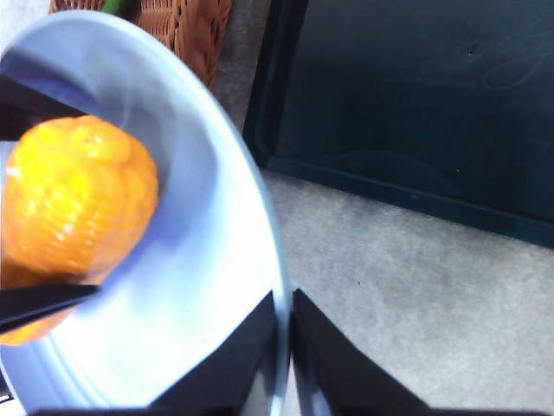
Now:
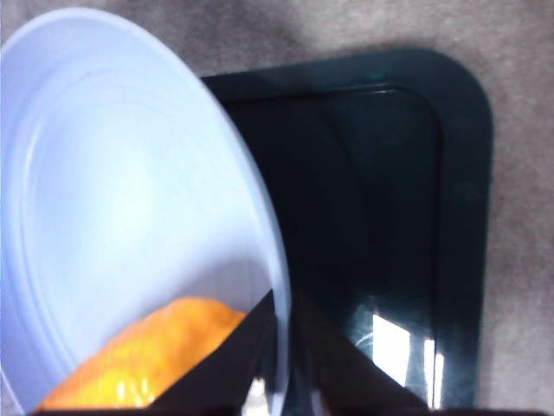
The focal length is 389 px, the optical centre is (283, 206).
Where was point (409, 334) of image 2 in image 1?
out of view
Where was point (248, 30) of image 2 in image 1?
out of view
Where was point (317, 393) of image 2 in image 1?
on the gripper
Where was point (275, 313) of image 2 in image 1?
on the gripper
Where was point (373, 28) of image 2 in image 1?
out of view
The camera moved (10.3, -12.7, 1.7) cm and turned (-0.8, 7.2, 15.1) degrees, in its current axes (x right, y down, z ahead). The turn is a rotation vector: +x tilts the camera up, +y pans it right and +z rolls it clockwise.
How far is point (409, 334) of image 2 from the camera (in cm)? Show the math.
Same point in image 1: out of view, so can't triangulate
Depth by eye ≈ 12.8 cm
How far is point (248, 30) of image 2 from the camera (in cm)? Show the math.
Same point in image 1: out of view, so can't triangulate
Depth by eye ≈ 14.4 cm
